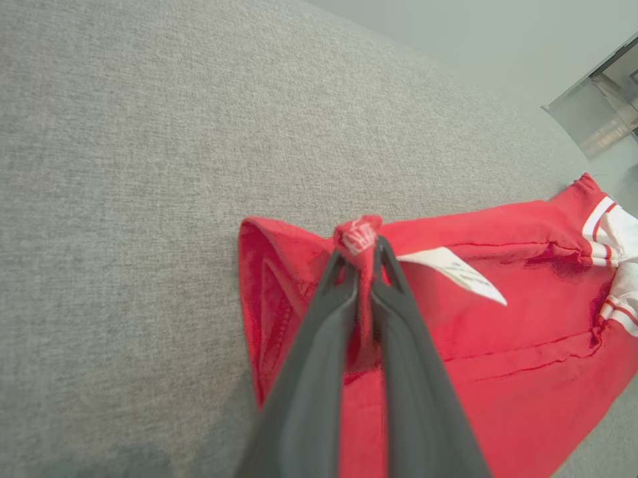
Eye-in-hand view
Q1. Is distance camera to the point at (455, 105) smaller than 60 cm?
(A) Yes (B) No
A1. A

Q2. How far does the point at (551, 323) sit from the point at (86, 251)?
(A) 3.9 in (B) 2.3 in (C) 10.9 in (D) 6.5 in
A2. C

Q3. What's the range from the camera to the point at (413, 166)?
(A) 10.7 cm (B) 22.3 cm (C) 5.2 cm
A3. B

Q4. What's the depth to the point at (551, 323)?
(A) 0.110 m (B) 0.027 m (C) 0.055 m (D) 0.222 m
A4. D

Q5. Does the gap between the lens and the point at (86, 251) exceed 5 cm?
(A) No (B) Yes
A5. B

